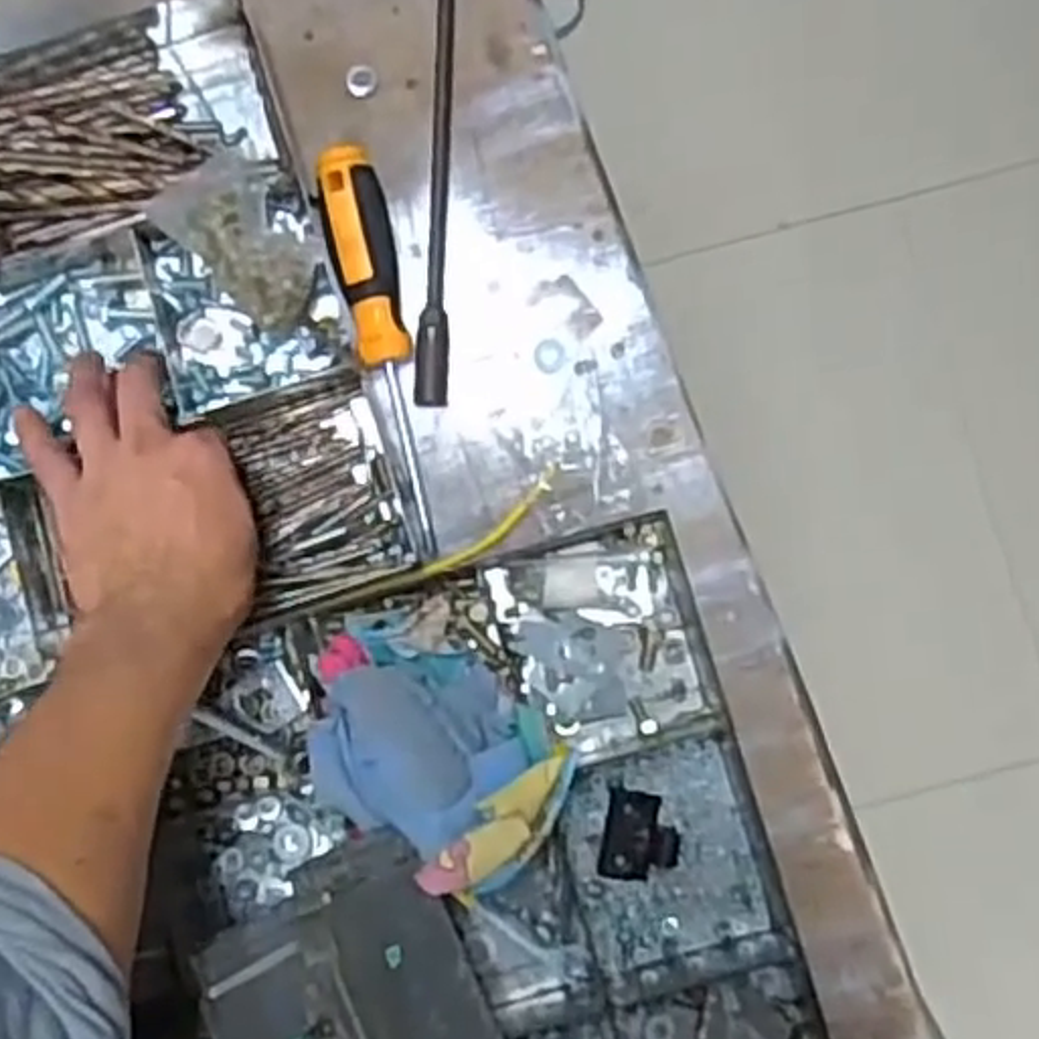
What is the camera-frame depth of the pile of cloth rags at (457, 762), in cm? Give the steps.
Edges: (318, 655), (539, 848)
Real size parallel to the image plane: about 13.2 cm
Size in pixels = sqrt((539 - 318)^2 + (848 - 655)^2) = 293 px
Focal length: about 1210 px
Depth = focal length * real size / size in pixels = 1210 * 13.2 / 293 = 54.5 cm
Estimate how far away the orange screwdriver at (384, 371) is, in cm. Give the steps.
Edges: (340, 144), (431, 561)
Real size parallel to the image plane: about 21.0 cm
Size in pixels = sqrt((431 - 340)^2 + (561 - 144)^2) = 427 px
Depth = focal length * real size / size in pixels = 1210 * 21.0 / 427 = 59.5 cm
